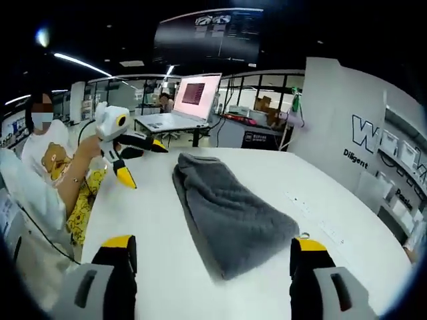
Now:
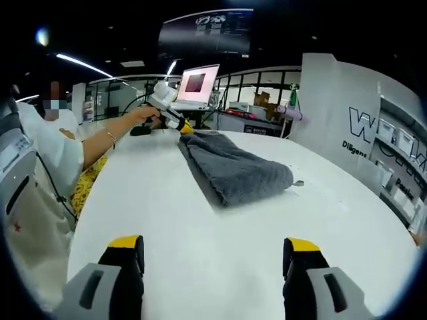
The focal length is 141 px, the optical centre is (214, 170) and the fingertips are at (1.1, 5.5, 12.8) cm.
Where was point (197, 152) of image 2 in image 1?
[194, 202]
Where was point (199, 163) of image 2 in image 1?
[196, 221]
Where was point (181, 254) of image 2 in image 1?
out of view
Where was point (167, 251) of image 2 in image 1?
out of view
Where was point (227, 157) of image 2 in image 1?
[228, 208]
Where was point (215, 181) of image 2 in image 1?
[215, 251]
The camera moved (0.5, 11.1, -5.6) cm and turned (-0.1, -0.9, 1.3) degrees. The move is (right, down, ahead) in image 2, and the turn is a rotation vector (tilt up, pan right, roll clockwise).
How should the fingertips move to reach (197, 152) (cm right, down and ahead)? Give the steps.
Same point in image 1: (194, 202)
Lens distortion: small
Corrected for the turn = (194, 202) rotated by (0.1, 0.9, -1.3) degrees = (197, 202)
Shift in y = 202 - 152 = 50 px
Pixels from centre = 202 - 170 = 32 px
Depth = (focal length × move down - pixels from centre × move ahead) / shift = (141 × 11.1 - 32 × (-5.6)) / 50 = (1565.1 - (-179.2)) / 50 = 1744.3 / 50 = 34.9 cm
Right of the camera ≈ -4.3 cm
Down from the camera ≈ -4.6 cm
From the fingertips = (right, down, depth) - fingertips = (-4.3, -4.6, 34.9) - (1.1, 5.5, 12.8) = (-5.4, -10.1, 22.1) cm
Between the fingers? no
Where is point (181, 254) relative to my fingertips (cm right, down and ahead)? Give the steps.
Same point in image 1: out of view, so can't triangulate
Estimated depth ≈ 14.4 cm
Right of the camera ≈ -3.9 cm
Down from the camera ≈ 10.0 cm
From the fingertips = (right, down, depth) - fingertips = (-3.9, 10.0, 14.4) - (1.1, 5.5, 12.8) = (-5.0, 4.5, 1.6) cm
Between the fingers? no
